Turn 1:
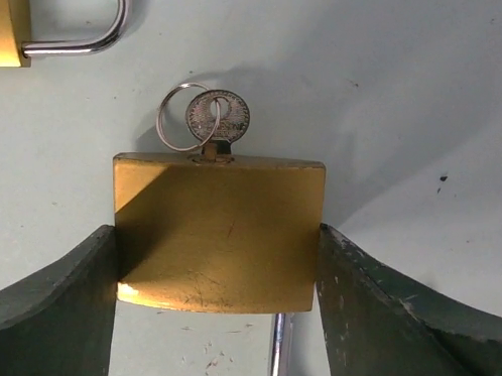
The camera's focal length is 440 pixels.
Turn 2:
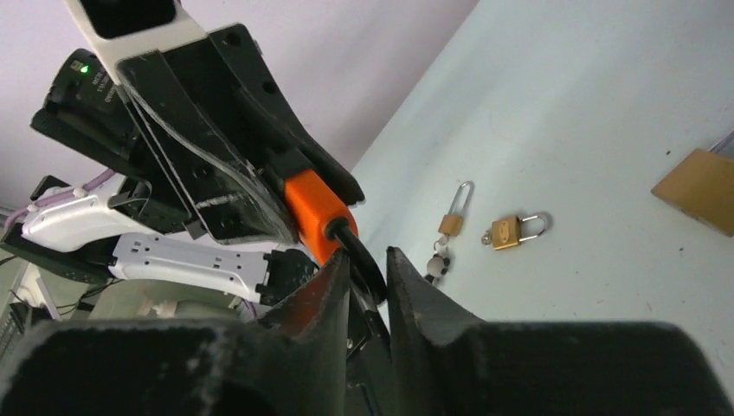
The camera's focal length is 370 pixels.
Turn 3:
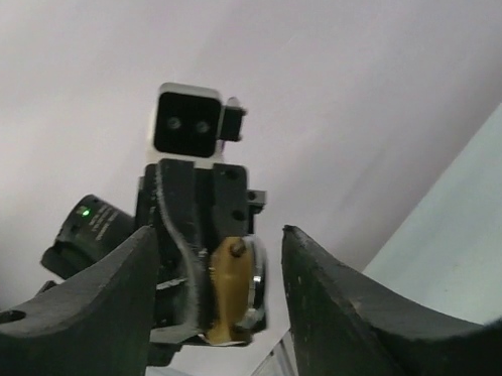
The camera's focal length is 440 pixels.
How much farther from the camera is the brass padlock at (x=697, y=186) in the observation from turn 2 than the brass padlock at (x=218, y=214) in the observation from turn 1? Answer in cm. 17.1 cm
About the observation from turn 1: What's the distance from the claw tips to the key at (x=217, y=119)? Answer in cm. 4.0 cm
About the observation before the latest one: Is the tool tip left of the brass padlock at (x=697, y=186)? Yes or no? Yes
